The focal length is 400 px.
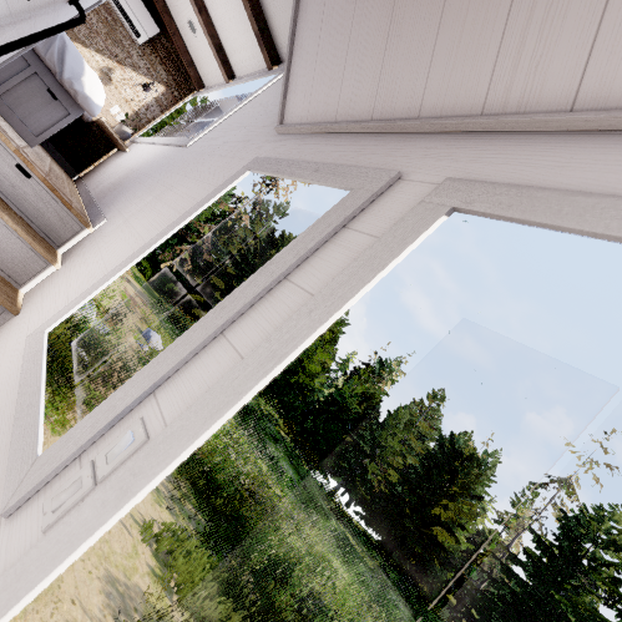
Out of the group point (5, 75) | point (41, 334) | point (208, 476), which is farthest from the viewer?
point (208, 476)

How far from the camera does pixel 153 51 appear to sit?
5076 millimetres

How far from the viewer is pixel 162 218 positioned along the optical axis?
197cm

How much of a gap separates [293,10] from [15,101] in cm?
248

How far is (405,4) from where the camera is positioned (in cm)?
132

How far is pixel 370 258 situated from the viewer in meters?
0.92

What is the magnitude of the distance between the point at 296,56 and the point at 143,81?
435 centimetres

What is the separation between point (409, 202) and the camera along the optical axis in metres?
1.03

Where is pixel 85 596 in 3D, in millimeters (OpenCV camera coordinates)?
(-2410, 3019, 4238)

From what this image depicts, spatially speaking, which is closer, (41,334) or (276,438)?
(41,334)

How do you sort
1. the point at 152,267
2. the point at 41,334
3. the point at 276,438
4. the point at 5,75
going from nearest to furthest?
the point at 41,334
the point at 5,75
the point at 276,438
the point at 152,267

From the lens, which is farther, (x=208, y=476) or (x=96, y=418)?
(x=208, y=476)

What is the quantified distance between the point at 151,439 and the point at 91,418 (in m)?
0.24

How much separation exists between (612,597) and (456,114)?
147 ft

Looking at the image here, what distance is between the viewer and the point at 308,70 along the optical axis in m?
1.81

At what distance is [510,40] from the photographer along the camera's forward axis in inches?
40.9

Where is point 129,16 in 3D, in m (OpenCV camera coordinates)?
(-2.28, -3.68, 4.68)

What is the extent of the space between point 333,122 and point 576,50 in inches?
35.5

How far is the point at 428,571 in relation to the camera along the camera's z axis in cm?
5325

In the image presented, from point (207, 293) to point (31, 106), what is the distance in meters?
38.1

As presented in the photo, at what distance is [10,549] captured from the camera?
0.82 metres

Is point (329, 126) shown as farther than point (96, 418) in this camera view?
Yes

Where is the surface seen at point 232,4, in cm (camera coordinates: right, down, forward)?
(-76, -294, 364)
